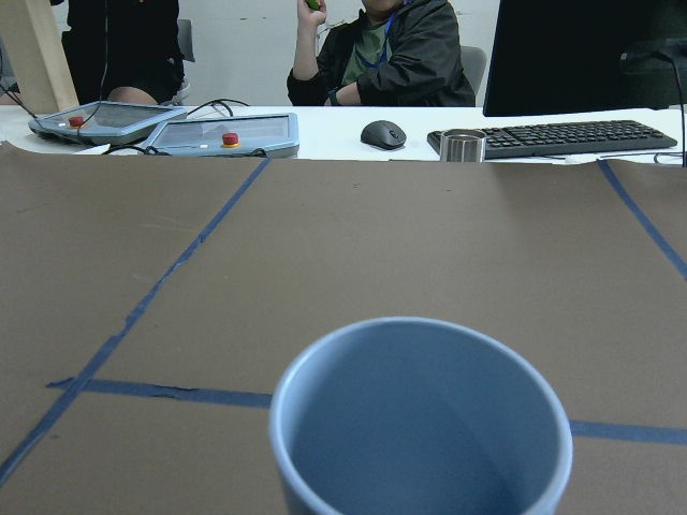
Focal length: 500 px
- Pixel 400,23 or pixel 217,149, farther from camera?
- pixel 400,23
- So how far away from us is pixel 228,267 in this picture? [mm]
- 406 mm
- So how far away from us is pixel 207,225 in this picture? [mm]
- 474 mm
